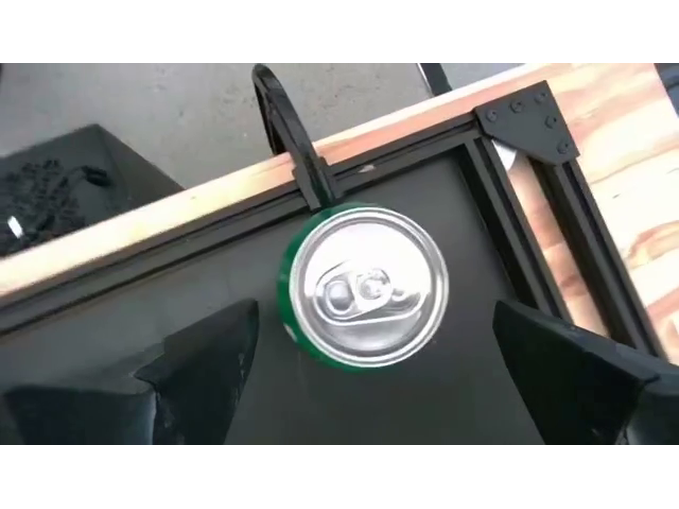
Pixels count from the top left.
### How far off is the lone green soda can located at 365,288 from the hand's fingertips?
0.4 in from the fingertips.

